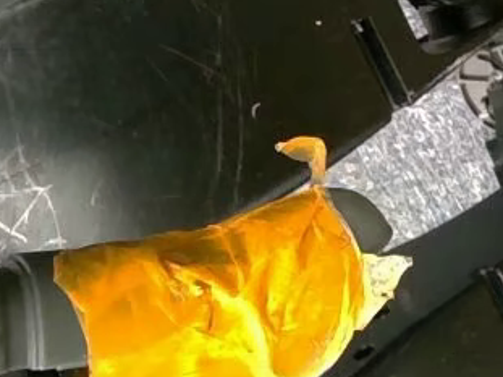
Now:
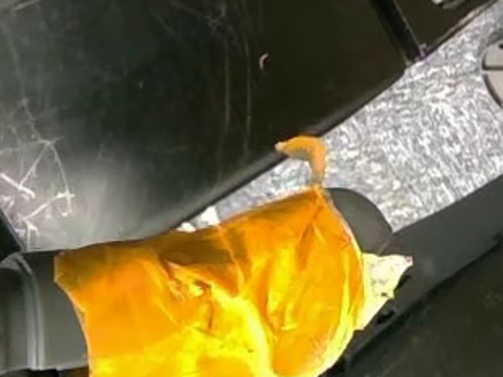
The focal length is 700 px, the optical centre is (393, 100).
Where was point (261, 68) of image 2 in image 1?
[253, 117]
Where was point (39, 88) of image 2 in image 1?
[34, 135]
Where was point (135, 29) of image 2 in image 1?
[131, 78]
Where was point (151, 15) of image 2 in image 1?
[147, 64]
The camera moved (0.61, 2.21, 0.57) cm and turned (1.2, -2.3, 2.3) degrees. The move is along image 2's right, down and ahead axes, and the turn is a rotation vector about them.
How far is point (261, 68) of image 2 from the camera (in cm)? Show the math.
Match in image 1: (253, 117)
Lens distortion: small
Corrected for the turn = (253, 117) rotated by (-1.2, 2.3, -2.3) degrees = (283, 137)
Parallax in y = 137 - 68 = 69 px
Pixels from centre = 137 - 100 = 37 px
Depth = (focal length * move down - pixels from centre * move ahead) / parallax = (700 * 2.21 - 37 * 0.57) / 69 = (1547 - 21.09) / 69 = 1525.91 / 69 = 22.1 cm
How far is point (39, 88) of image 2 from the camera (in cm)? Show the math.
Match in image 1: (34, 135)
Lens distortion: small
Corrected for the turn = (34, 135) rotated by (-1.2, 2.3, -2.3) degrees = (70, 162)
Parallax in y = 162 - 88 = 74 px
Pixels from centre = 162 - 100 = 62 px
Depth = (focal length * move down - pixels from centre * move ahead) / parallax = (700 * 2.21 - 62 * 0.57) / 74 = (1547 - 35.34) / 74 = 1511.66 / 74 = 20.4 cm
